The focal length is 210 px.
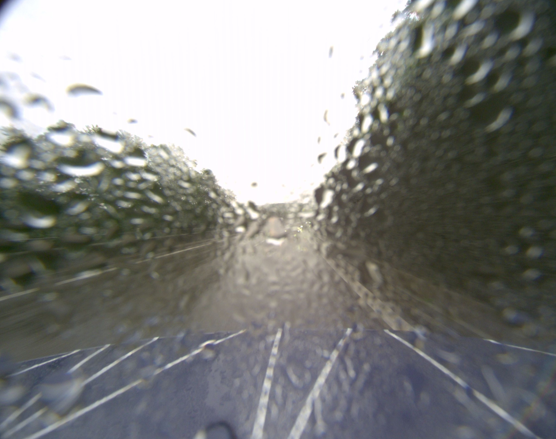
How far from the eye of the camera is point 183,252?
12671mm

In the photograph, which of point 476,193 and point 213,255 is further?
point 213,255

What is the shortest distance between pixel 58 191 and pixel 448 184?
94.4ft

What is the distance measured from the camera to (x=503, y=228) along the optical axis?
320 cm

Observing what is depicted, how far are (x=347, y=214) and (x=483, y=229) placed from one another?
8.73 m

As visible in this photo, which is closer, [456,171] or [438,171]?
[456,171]

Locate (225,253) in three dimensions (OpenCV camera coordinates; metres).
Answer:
(-2.99, 1.94, 11.67)

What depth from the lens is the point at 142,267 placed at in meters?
8.46

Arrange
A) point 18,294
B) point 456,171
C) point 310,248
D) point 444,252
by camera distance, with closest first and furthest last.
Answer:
1. point 444,252
2. point 456,171
3. point 18,294
4. point 310,248

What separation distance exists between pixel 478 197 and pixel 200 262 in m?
9.28

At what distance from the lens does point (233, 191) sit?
39.2 metres

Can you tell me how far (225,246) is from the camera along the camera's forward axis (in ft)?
50.7

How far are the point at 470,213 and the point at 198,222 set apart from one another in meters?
27.4

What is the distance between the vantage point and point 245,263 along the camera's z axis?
27.8 feet

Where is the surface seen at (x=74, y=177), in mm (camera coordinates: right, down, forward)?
(-20048, -4100, 20700)

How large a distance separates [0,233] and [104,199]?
739 cm

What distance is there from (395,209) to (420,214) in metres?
1.29

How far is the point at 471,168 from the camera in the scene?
13.2ft

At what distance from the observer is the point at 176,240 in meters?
14.8

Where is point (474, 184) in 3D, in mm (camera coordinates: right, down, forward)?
(3680, -658, 3844)

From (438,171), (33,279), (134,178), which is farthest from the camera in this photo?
(134,178)

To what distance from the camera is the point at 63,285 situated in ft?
20.3

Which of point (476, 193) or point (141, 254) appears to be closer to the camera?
point (476, 193)
